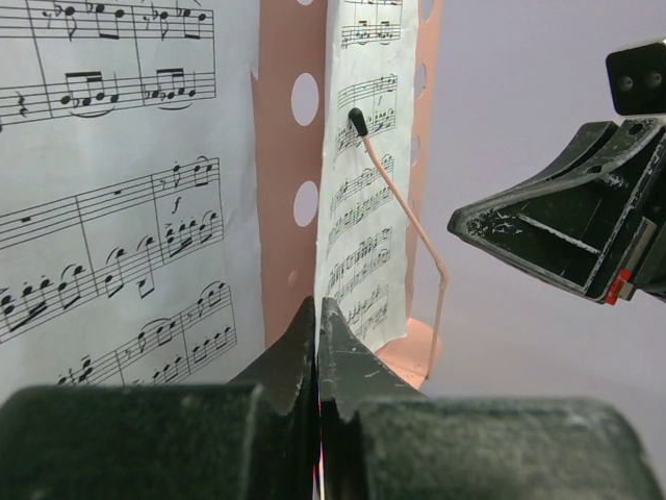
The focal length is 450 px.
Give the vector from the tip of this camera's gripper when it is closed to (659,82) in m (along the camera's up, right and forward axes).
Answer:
(0.114, 0.190, 0.110)

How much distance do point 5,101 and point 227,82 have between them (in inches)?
2.38

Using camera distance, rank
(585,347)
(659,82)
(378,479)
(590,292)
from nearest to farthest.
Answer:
(378,479) → (590,292) → (659,82) → (585,347)

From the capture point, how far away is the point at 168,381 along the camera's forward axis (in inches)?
5.66

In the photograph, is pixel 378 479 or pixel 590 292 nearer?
pixel 378 479

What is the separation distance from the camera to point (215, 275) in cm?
15.0

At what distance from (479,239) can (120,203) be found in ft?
0.592

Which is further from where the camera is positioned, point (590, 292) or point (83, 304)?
point (590, 292)

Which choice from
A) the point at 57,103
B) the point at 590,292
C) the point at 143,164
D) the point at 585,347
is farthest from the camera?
the point at 585,347

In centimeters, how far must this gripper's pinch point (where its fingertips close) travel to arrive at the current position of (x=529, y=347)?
67.8

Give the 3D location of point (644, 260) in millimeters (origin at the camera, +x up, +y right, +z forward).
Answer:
(-6, 161, 235)

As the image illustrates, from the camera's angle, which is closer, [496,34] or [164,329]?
[164,329]

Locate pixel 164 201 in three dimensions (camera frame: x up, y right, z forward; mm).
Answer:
(14, -47, 125)

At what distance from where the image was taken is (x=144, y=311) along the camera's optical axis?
129mm

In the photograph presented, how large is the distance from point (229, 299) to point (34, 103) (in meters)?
0.088

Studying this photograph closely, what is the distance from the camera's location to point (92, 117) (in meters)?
0.101

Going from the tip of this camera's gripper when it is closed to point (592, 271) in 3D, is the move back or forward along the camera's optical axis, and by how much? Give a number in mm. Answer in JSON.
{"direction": "forward", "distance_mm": 89}

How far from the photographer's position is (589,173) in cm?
23.9

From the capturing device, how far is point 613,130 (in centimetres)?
26.1

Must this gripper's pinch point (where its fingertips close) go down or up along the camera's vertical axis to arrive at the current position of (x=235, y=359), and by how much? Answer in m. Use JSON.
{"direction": "down", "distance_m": 0.023}

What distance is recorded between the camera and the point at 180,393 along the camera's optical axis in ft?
0.111

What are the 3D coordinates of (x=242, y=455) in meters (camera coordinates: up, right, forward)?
(-0.014, -0.006, 0.031)

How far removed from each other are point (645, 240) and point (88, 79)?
0.844 ft

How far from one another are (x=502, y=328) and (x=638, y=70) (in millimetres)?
536

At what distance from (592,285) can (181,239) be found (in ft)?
0.685

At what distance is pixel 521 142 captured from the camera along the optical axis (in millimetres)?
553

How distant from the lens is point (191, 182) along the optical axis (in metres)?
0.131
